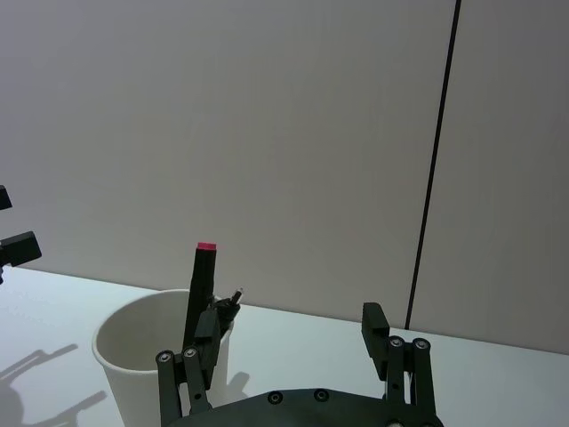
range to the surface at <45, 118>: 17.3 inches
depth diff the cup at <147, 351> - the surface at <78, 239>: -8.9 inches
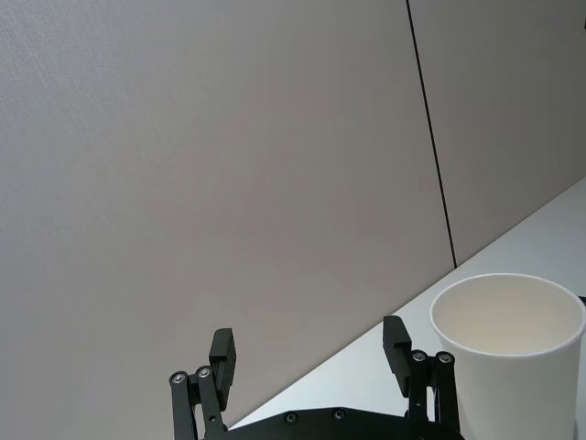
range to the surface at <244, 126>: 13.1 inches
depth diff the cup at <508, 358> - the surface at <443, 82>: -10.1 inches
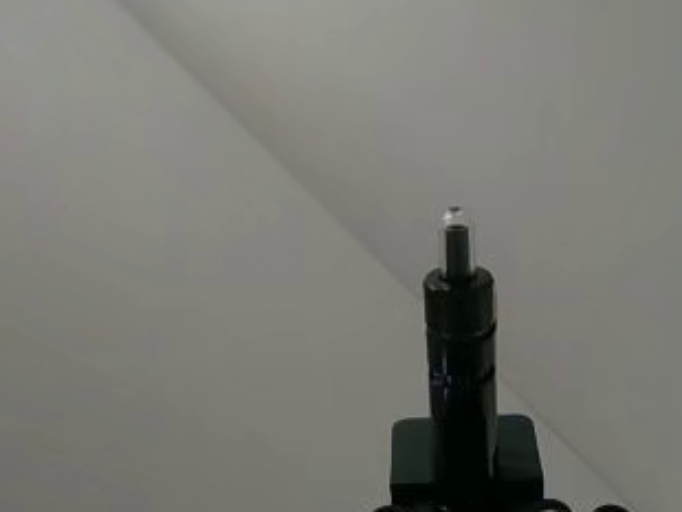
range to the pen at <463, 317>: 5.8 inches
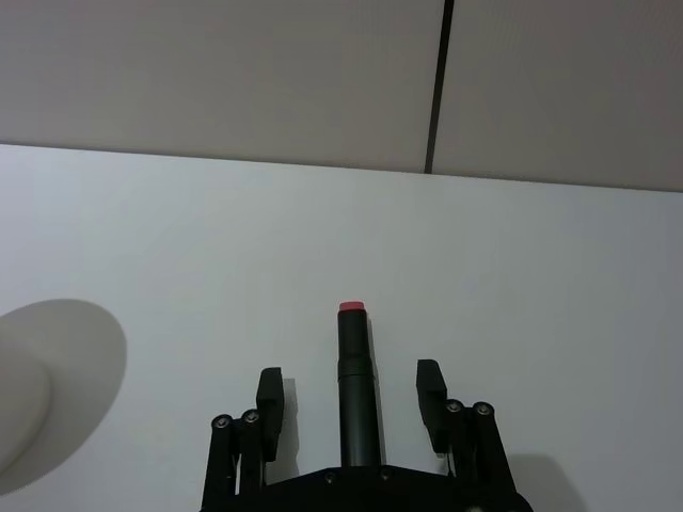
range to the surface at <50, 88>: 11.1 inches
